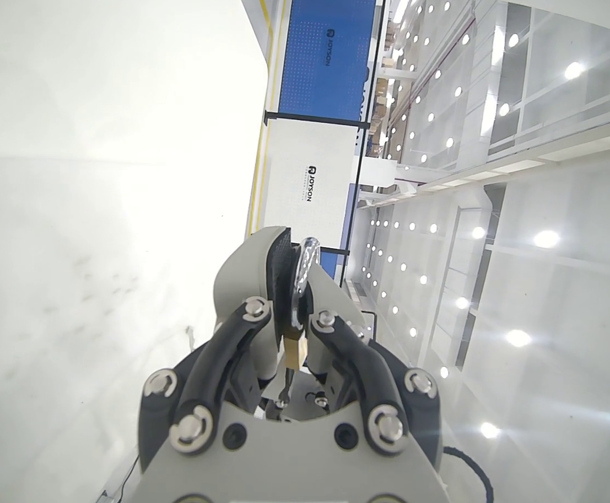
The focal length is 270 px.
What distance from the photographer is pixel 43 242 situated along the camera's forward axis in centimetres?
15.0

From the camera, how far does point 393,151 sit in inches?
308.34

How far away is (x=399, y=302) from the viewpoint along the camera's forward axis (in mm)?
8211

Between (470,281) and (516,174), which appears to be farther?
(470,281)

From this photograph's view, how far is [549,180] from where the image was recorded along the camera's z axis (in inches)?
180.43

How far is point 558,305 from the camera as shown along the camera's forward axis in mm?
4367

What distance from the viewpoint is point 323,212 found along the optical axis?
3079 millimetres

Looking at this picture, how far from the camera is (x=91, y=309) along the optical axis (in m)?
0.196

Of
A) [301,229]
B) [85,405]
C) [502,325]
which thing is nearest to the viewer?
[85,405]

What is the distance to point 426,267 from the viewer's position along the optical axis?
23.991ft

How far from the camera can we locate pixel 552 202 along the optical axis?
452.9 centimetres

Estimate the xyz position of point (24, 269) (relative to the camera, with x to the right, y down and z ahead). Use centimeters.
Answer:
(-16.5, 1.1, 14.0)

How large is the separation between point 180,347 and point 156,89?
0.328 m

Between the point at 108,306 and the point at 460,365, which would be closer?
the point at 108,306

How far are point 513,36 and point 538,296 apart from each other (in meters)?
4.863

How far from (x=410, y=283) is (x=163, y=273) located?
826.7 centimetres

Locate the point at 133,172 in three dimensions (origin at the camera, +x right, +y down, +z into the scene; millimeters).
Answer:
(-147, -68, 217)

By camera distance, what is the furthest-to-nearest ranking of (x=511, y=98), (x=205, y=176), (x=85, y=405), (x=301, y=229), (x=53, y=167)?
1. (x=511, y=98)
2. (x=301, y=229)
3. (x=205, y=176)
4. (x=85, y=405)
5. (x=53, y=167)

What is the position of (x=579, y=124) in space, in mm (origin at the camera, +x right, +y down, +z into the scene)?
(4217, -1958, 3793)

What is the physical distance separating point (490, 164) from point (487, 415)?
5329mm

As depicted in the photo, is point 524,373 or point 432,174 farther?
point 432,174

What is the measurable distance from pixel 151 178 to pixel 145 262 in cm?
8.3

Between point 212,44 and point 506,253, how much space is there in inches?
258.57
